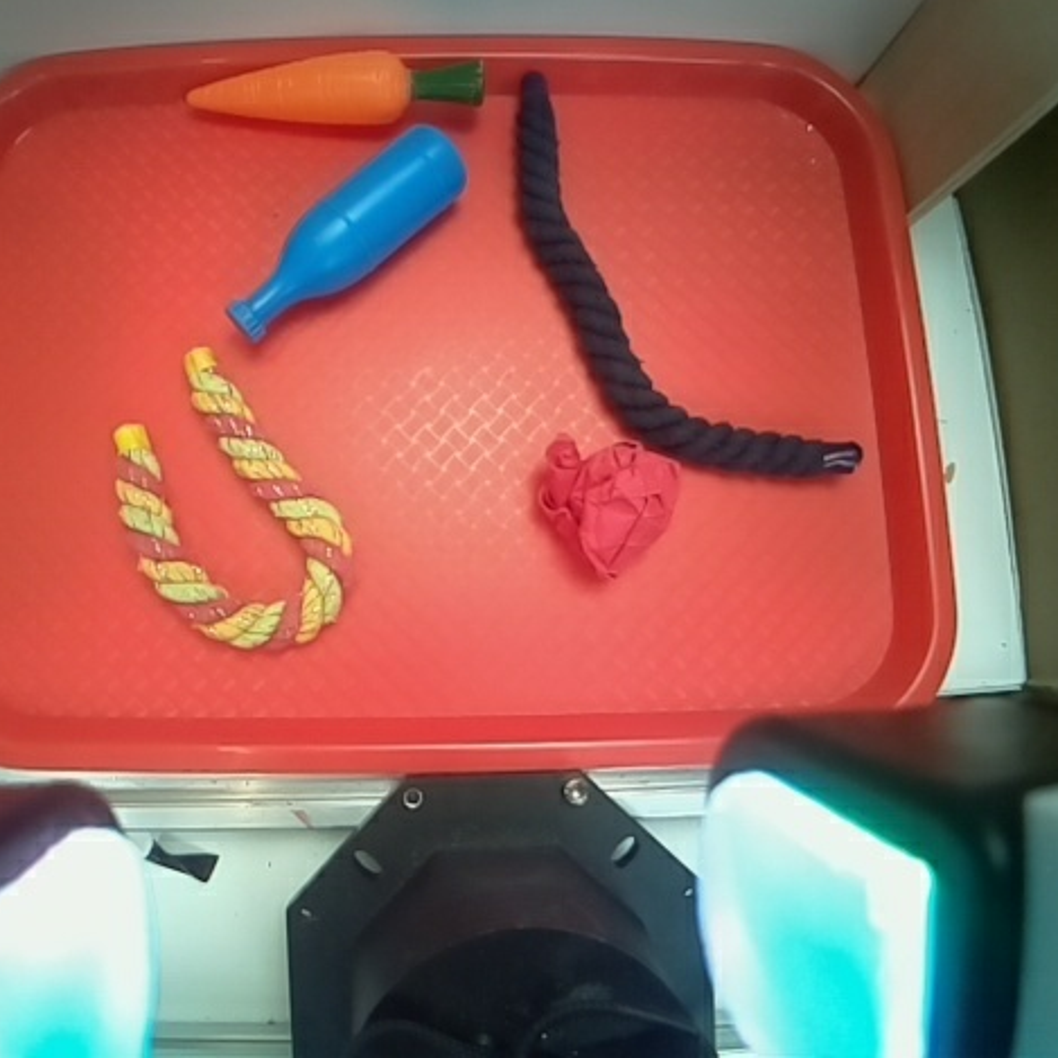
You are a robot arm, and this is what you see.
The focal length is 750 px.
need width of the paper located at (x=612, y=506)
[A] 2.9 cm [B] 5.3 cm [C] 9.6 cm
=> [B] 5.3 cm
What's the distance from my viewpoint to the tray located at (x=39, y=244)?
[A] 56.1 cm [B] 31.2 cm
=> [B] 31.2 cm
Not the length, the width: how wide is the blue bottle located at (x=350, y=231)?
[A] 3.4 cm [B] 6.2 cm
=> [A] 3.4 cm
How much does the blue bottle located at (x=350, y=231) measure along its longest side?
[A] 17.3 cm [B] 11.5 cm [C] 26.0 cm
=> [B] 11.5 cm
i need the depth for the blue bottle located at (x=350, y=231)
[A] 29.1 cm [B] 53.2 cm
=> [A] 29.1 cm
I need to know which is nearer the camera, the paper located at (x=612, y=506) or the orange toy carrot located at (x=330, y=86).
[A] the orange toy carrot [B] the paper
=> [B] the paper
